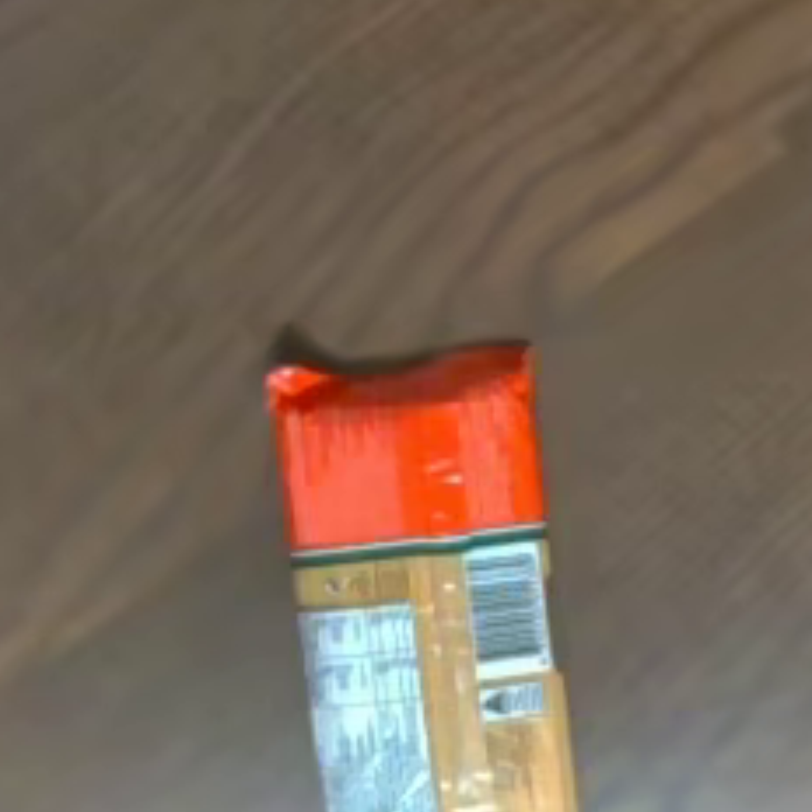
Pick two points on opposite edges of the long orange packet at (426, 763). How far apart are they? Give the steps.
Real span ≈ 8.7 cm
Edge pixels: (319, 775), (570, 748)
Span in pixels = √((570 − 319)² + (775 − 748)²) = 252 px
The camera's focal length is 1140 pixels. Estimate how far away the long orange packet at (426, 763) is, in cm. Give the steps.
Depth = focal length × real span ÷ span in pixels = 1140 × 8.7 ÷ 252 = 39.4 cm
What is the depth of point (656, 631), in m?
0.41
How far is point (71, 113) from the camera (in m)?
0.41
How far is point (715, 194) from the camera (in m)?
0.41
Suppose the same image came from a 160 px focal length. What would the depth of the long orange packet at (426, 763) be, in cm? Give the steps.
Depth = focal length × real span ÷ span in pixels = 160 × 8.7 ÷ 252 = 5.5 cm
